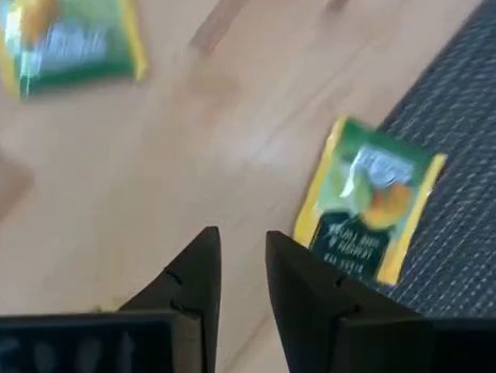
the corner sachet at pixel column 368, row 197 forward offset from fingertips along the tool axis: 8.0 cm.
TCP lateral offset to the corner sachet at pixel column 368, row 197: Right by 7.3 cm.
